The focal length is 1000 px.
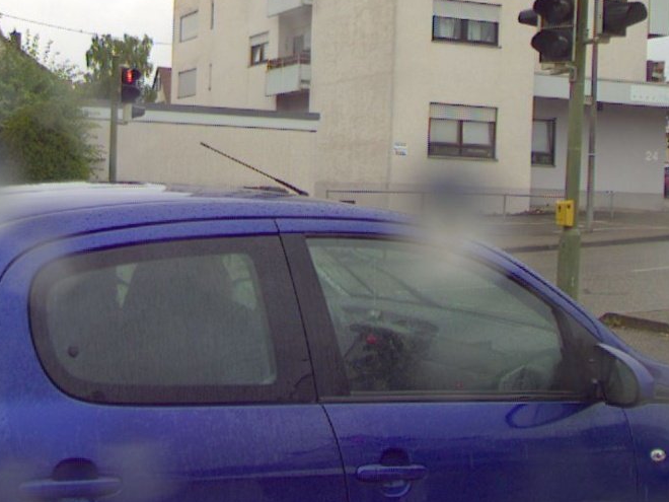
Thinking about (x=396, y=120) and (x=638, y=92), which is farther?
(x=638, y=92)

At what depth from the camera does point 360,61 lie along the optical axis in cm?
3103

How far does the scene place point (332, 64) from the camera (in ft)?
106

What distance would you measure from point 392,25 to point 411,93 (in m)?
2.01

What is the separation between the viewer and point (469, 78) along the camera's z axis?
31.2 metres

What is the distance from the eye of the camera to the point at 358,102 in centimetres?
3115

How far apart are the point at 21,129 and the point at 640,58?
2652 cm

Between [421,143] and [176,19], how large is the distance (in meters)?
23.6

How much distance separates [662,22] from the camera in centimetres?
3737

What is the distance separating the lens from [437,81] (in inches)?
1209

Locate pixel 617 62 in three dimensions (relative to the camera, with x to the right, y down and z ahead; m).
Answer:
(9.50, -6.31, 36.40)

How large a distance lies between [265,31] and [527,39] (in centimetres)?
2937

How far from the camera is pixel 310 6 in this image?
33.7 meters

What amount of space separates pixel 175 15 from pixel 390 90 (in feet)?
76.9

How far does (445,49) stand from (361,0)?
9.59 feet

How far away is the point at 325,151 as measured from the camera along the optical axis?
108ft

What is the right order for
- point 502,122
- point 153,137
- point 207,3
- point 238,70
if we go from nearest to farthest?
point 153,137 → point 502,122 → point 238,70 → point 207,3

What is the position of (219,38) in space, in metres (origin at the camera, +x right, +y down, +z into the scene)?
(-4.71, -8.37, 40.33)

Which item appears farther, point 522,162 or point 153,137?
point 522,162

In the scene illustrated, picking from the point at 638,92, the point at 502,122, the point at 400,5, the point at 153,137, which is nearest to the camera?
the point at 153,137

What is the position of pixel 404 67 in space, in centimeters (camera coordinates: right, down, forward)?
(198, -521, 3005)

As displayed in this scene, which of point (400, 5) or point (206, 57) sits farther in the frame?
point (206, 57)

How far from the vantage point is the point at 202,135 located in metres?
19.9
